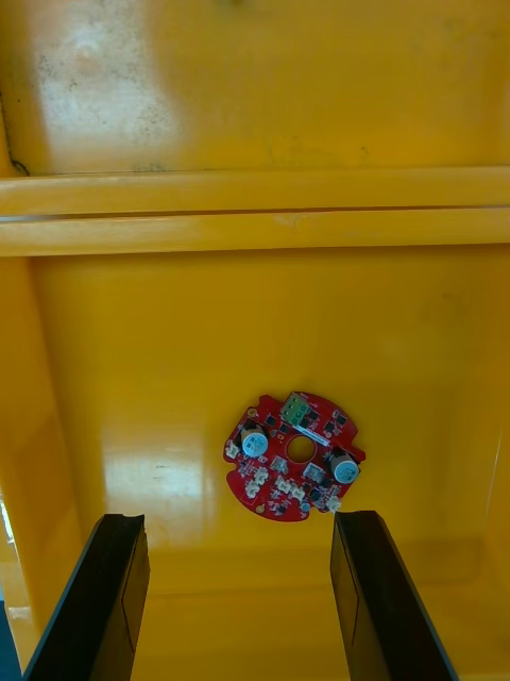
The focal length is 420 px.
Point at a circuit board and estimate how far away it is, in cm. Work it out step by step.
Location: (293, 455)
Edge pixels: (259, 515), (324, 399)
Apparent size = √((324 - 259)² + (515 - 399)²) = 133 px
True size ≈ 9.0 cm
Depth = focal length × true size / apparent size = 420 × 9.0 / 133 = 28.4 cm
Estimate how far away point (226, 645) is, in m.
0.294
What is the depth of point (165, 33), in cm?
20.9
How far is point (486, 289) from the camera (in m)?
0.254
